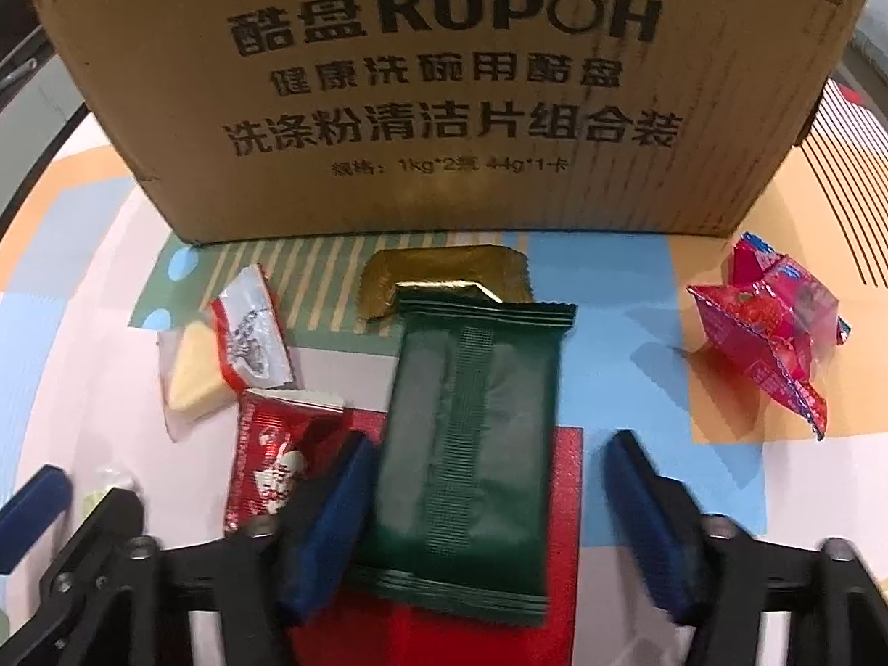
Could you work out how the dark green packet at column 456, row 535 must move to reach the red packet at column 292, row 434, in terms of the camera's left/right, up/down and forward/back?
Left 4.4 cm / up 2.4 cm / forward 0.4 cm.
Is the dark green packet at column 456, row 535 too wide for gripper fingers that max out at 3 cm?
Yes.
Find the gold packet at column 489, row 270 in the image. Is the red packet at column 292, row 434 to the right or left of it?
Left.
